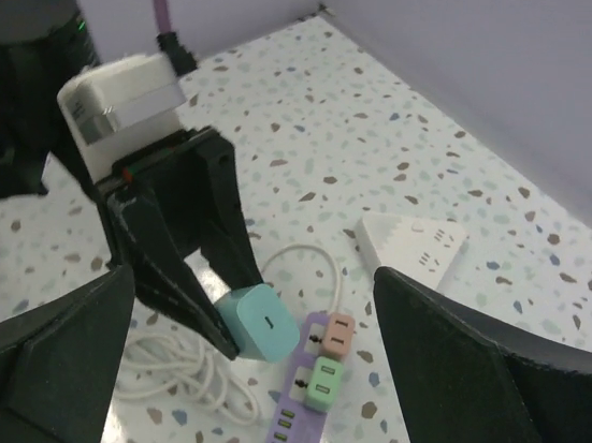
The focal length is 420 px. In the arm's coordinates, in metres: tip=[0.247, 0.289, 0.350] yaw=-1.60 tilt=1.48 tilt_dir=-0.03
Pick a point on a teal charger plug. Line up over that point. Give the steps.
Teal charger plug: pixel (263, 327)
Spot straight below the gripper: (254, 364)
Gap right in the image ≈ 0.006 m
Gap up in the image ≈ 0.016 m
Image right, in the arm's axes = (cos(yaw), sin(yaw)) = (cos(-1.60), sin(-1.60)) = (-0.029, -1.000)
Image up, in the arm's axes = (-sin(yaw), cos(yaw)) = (1.000, -0.029)
Move = gap right × image right + gap up × image up = 0.006 × (-0.029, -1.000) + 0.016 × (1.000, -0.029) = (0.016, -0.006) m
Goal = tip + move = (0.247, 0.289) + (0.016, -0.006) = (0.263, 0.283) m
Length of the move = √(0.016² + (-0.006)²) = 0.017 m
Lined up before moving (within 0.02 m)? 0.017 < 0.02, so yes
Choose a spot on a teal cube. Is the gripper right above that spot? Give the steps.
Teal cube: pixel (326, 380)
Spot straight below the gripper: (254, 364)
Gap right in the image ≈ 0.063 m
Gap up in the image ≈ 0.032 m, after correcting for the viewing angle (in raw pixels, the point is below the landing spot)
Image right, in the arm's axes = (cos(yaw), sin(yaw)) = (cos(-1.60), sin(-1.60)) = (-0.029, -1.000)
Image up, in the arm's axes = (-sin(yaw), cos(yaw)) = (1.000, -0.029)
Move = gap right × image right + gap up × image up = 0.063 × (-0.029, -1.000) + 0.032 × (1.000, -0.029) = (0.030, -0.064) m
Goal = tip + move = (0.247, 0.289) + (0.030, -0.064) = (0.277, 0.225) m
Length of the move = √(0.030² + (-0.064)²) = 0.071 m
Lined up (within 0.02 m)? 0.071 ≥ 0.02, so no
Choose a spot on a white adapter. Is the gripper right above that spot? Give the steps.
White adapter: pixel (421, 247)
Spot straight below the gripper: (254, 364)
Gap right in the image ≈ 0.195 m
Gap up in the image ≈ 0.195 m
Image right, in the arm's axes = (cos(yaw), sin(yaw)) = (cos(-1.60), sin(-1.60)) = (-0.029, -1.000)
Image up, in the arm's axes = (-sin(yaw), cos(yaw)) = (1.000, -0.029)
Move = gap right × image right + gap up × image up = 0.195 × (-0.029, -1.000) + 0.195 × (1.000, -0.029) = (0.189, -0.201) m
Goal = tip + move = (0.247, 0.289) + (0.189, -0.201) = (0.436, 0.088) m
Length of the move = √(0.189² + (-0.201)²) = 0.276 m
Lined up (within 0.02 m)? 0.276 ≥ 0.02, so no
